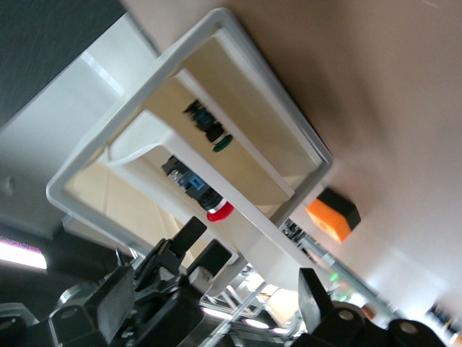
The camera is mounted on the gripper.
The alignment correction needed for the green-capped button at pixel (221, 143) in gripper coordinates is 0.7 cm left and 8.9 cm up.
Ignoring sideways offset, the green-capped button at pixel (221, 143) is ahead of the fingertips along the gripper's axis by 25.4 cm.
